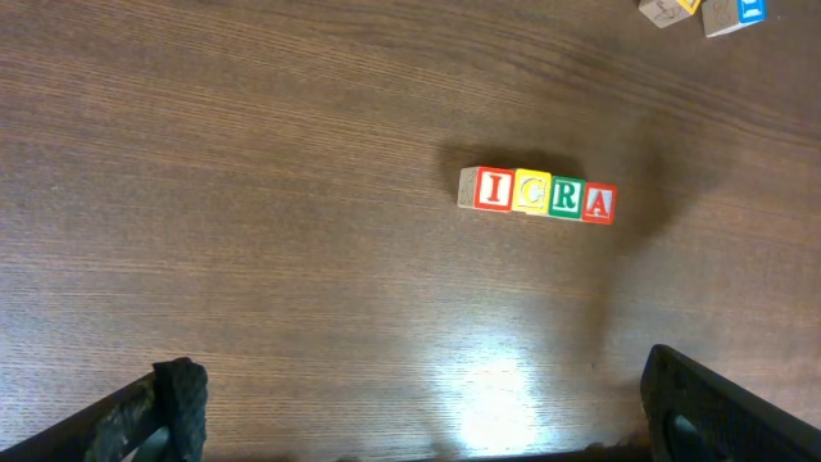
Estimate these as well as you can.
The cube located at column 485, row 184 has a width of 3.8 cm.
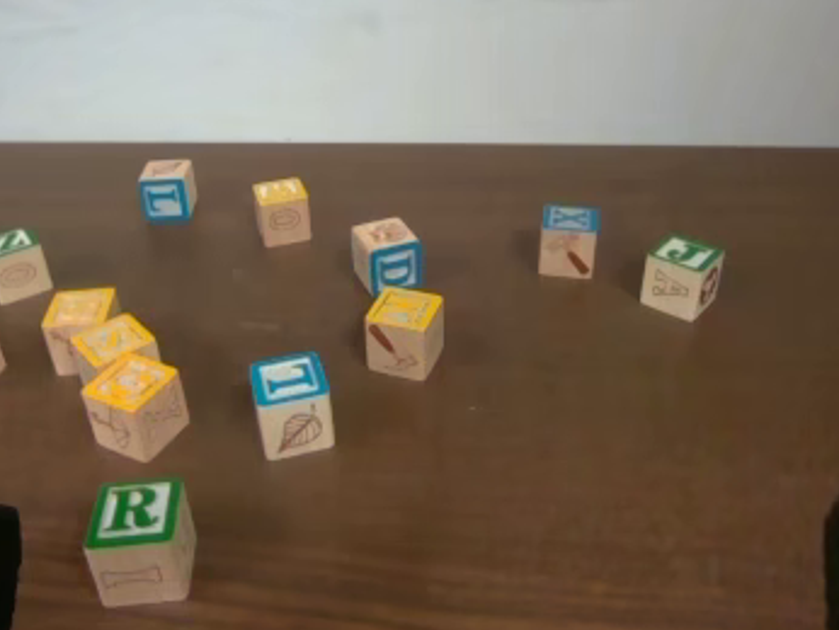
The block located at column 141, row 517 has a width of 3.8 cm.
